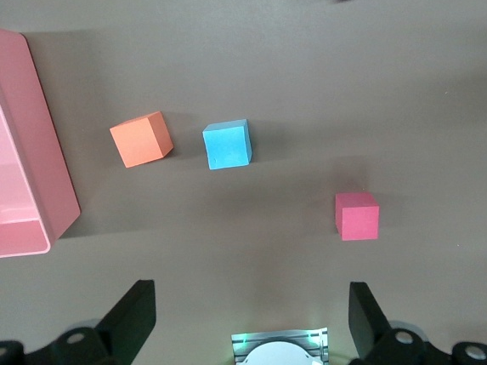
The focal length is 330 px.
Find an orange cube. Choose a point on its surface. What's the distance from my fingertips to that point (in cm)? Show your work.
Where the fingertips would meet: pixel (253, 289), depth ≈ 16.4 cm
Orange cube: pixel (142, 139), depth ≈ 47.5 cm
Ahead = object depth − fingertip depth = 47.5 − 16.4 = 31.1 cm
Right of the fingertips ≈ -18.1 cm
Down from the fingertips ≈ -9.8 cm
Distance = √(ahead² + right² + down²) = √(31.1² + (-18.1)² + (-9.8)²) = 37.3 cm
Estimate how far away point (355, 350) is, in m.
0.68
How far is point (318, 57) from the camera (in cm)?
50.3
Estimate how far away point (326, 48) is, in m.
0.50
